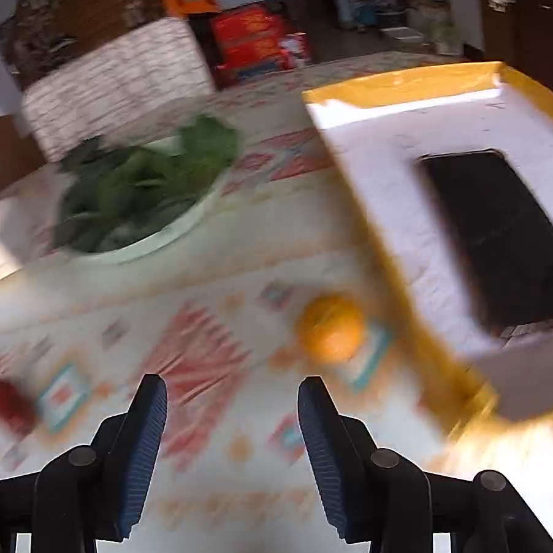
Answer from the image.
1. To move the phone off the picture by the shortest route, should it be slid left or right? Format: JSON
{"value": "right"}
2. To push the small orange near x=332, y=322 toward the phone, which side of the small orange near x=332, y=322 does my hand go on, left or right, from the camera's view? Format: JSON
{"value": "left"}
